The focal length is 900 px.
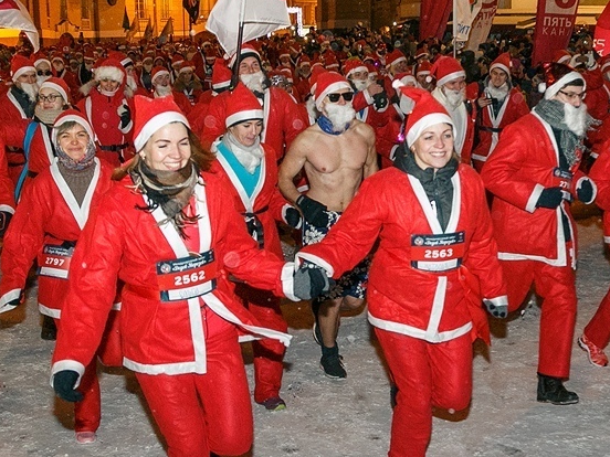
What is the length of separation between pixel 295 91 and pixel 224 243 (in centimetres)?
1057

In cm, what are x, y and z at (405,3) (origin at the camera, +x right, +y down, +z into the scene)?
(351, -786, 3123)

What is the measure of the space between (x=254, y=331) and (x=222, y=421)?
437mm

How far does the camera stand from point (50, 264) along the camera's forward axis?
5584mm

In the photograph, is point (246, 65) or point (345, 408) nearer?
point (345, 408)

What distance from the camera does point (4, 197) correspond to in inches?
241

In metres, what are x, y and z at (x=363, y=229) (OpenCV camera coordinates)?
(0.29, 0.00, 4.38)

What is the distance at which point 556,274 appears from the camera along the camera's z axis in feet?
18.5

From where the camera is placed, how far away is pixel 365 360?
6.86m

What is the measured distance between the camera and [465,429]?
5.48m

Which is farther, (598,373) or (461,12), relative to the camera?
(461,12)

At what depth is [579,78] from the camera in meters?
5.69

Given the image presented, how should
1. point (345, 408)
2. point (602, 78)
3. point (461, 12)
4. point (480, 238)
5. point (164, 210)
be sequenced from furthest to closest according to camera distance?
point (602, 78), point (461, 12), point (345, 408), point (480, 238), point (164, 210)

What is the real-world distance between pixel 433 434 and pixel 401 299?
4.71 ft

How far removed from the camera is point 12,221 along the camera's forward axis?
547cm

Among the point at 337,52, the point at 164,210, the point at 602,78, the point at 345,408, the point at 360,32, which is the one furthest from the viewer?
the point at 360,32

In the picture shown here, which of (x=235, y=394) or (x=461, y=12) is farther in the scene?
(x=461, y=12)

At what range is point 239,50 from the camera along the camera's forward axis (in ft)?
19.9

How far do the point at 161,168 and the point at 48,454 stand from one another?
93.7 inches

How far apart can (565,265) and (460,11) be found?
516cm

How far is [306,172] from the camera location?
21.0ft

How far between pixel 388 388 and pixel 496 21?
1630cm

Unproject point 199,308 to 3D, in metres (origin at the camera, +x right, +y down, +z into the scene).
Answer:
(-0.46, 0.35, 3.90)
